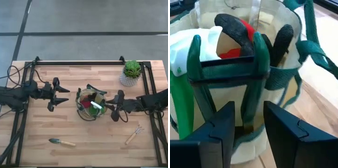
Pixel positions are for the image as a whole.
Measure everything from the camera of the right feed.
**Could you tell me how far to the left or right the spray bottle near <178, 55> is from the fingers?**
left 0.05 metres

